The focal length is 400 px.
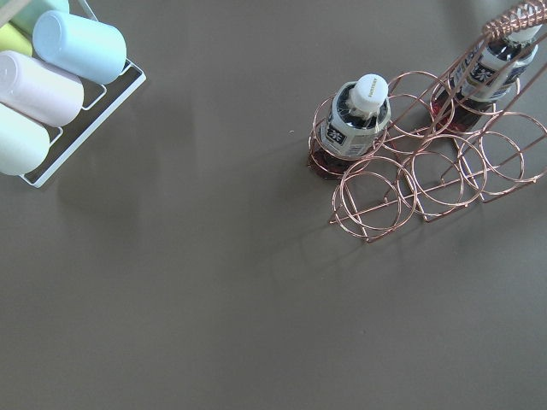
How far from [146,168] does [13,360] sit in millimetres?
303

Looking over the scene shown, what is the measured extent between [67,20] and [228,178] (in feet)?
0.880

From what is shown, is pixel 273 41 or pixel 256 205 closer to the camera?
pixel 256 205

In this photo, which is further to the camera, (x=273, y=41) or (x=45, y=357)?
(x=273, y=41)

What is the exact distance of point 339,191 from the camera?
1.828 feet

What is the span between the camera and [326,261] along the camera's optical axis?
54.3 cm

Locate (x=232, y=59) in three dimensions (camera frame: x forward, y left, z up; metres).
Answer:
(0.613, 0.063, 0.228)

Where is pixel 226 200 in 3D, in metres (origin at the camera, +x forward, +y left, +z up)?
(0.562, 0.066, 0.010)

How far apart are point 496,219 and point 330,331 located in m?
0.282

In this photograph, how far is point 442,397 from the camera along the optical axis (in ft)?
1.650

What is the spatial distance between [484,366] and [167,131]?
1.767 ft

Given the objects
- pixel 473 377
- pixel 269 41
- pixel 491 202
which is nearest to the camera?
pixel 473 377

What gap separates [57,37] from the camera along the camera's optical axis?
44.4cm

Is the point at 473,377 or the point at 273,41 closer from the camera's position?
the point at 473,377

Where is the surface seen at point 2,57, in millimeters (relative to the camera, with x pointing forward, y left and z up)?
(434, 299, 165)

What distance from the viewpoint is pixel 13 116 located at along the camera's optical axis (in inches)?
17.62

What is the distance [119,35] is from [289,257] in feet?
1.185

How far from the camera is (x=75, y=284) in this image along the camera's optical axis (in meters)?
0.534

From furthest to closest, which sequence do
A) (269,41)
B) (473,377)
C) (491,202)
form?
1. (269,41)
2. (491,202)
3. (473,377)

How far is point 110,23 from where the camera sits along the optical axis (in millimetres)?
627

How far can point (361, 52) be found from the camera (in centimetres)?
61.7

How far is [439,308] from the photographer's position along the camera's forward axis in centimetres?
52.9

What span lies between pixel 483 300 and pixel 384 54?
15.27 inches
